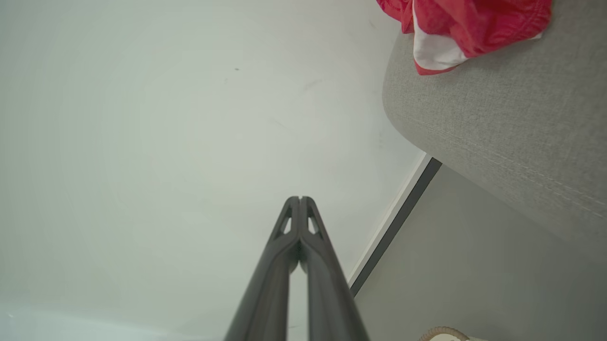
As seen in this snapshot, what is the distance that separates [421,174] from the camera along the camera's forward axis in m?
0.652

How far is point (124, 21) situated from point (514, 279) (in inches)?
36.18

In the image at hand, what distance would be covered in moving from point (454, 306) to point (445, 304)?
2.5 cm

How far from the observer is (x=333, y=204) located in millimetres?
686

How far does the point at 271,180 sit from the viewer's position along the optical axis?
0.635m

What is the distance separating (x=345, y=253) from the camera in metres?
0.779

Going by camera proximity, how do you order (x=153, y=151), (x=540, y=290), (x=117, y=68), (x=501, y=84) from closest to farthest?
(x=501, y=84) < (x=540, y=290) < (x=117, y=68) < (x=153, y=151)

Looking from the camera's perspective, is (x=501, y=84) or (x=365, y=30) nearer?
(x=501, y=84)

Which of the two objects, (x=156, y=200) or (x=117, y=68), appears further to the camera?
(x=156, y=200)

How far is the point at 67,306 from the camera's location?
31.70 inches

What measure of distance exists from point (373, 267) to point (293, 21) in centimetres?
77.2

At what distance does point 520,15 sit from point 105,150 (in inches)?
29.97

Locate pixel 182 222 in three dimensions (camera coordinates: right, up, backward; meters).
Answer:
(-0.350, -0.099, -0.677)

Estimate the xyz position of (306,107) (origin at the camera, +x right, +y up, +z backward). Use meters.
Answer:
(0.012, 0.197, -0.552)

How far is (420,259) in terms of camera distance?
0.649 metres

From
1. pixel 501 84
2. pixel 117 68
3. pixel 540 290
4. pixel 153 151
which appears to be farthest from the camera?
pixel 153 151

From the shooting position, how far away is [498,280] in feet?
1.459

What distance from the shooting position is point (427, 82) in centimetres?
27.2

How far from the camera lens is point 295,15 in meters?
0.464

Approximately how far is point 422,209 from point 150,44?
2.643ft

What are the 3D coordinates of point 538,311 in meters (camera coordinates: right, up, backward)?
(0.406, -0.210, -0.367)

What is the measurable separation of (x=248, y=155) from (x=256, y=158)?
22 mm

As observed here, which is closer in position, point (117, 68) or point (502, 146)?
point (502, 146)
